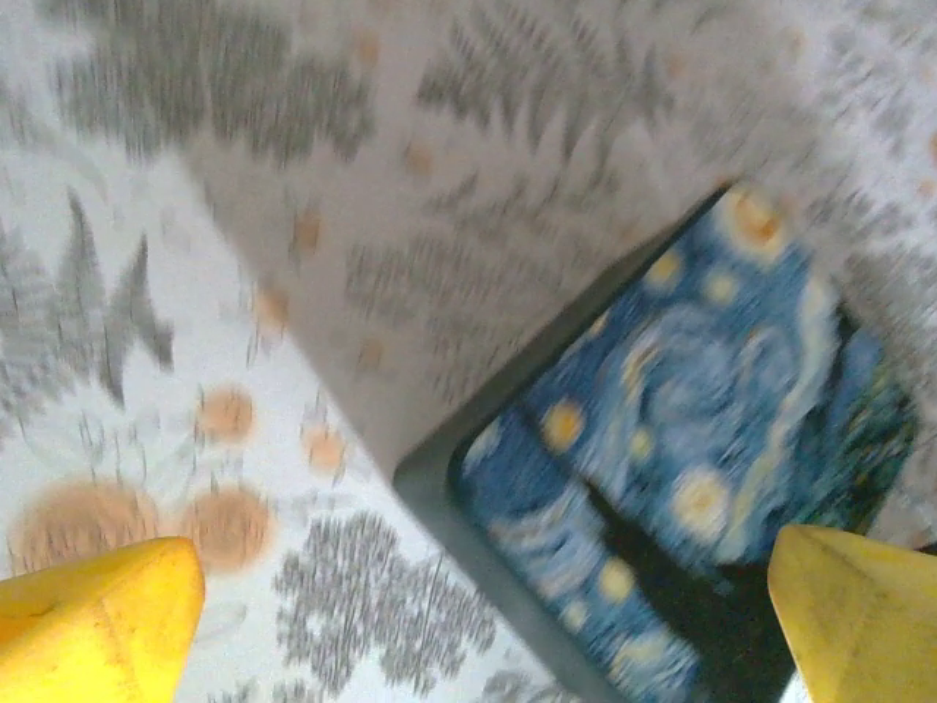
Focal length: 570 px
> how far do I still have to push forward to be even with the blue starry-night tin box at (704,406)
Measure in metres.
0.093 m.
> In this picture, the blue starry-night tin box at (704,406) is left of the gripper or right?
Right.
